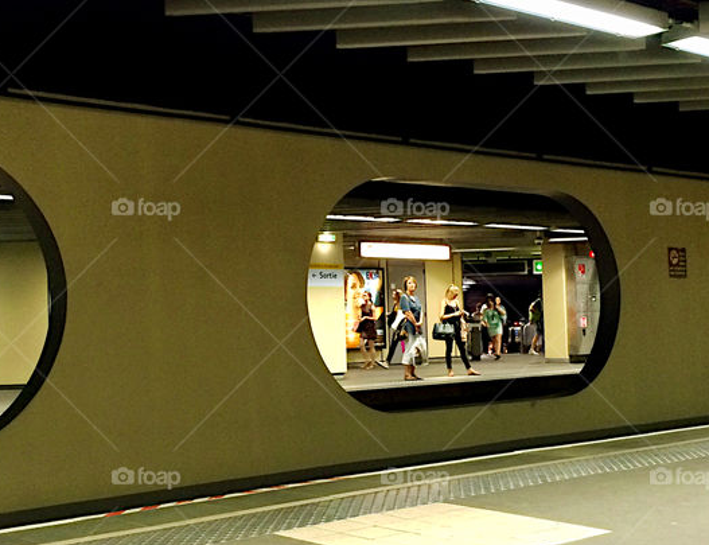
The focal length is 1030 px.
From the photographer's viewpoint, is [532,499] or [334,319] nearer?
[532,499]

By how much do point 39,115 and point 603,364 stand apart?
6.10 meters

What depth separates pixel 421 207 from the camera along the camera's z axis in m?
15.9

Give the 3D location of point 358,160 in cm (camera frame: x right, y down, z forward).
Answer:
(4, -93, 858)

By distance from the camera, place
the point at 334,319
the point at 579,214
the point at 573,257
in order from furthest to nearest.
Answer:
the point at 573,257 → the point at 334,319 → the point at 579,214

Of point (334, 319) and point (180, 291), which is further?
point (334, 319)

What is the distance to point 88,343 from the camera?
22.9 feet

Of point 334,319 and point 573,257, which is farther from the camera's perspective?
point 573,257

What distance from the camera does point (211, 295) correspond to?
7.60 metres

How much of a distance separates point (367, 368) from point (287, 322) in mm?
15132

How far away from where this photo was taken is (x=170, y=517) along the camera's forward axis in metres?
6.75

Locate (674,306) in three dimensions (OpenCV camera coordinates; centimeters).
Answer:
(349, 37, 1107)

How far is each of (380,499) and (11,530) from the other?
245 centimetres

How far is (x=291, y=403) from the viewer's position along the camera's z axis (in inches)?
314

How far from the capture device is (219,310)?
7642 millimetres

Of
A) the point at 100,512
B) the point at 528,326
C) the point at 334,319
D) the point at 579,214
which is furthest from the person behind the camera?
the point at 528,326

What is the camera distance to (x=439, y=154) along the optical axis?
9155 mm

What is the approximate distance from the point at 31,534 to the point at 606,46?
5.48 meters

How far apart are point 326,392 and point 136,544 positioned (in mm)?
2504

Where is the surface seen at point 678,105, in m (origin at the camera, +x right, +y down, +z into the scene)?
(3.46, -1.78, 10.91)

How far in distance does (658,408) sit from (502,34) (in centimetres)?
504

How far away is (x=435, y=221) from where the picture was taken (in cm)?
1881

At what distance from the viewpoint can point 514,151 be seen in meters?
9.66
